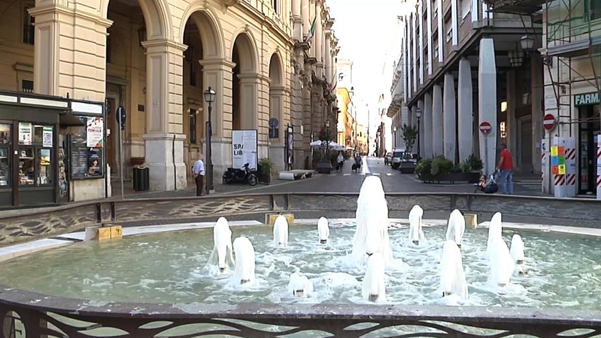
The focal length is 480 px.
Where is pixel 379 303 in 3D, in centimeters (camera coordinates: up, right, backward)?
(-141, 83, -503)

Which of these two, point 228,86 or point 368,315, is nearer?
point 368,315

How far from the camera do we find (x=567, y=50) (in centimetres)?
1743

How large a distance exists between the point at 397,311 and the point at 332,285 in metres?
3.31

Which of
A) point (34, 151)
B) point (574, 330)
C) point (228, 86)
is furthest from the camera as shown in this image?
point (228, 86)

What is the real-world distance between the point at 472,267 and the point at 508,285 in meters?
1.04

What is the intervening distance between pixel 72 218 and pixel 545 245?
876 centimetres

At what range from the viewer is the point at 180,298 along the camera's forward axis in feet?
17.1

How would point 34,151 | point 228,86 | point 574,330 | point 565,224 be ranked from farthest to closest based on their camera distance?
point 228,86, point 34,151, point 565,224, point 574,330

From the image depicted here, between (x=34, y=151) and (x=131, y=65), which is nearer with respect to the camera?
(x=34, y=151)

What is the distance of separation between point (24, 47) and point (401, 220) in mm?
18081

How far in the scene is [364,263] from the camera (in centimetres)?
698

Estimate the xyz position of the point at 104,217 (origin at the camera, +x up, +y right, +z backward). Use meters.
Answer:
(-1.01, -4.06, -10.05)

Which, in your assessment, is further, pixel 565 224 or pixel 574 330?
pixel 565 224

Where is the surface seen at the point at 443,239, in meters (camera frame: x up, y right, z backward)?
(-1.33, 2.71, -9.09)

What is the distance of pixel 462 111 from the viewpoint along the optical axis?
30745mm

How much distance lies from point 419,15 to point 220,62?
33387mm

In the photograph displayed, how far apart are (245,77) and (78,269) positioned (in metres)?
24.7

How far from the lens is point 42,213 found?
27.7 ft

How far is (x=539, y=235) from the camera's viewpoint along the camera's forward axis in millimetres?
9450

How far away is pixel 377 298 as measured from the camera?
508cm

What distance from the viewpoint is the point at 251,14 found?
28520mm

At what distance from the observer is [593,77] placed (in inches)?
707
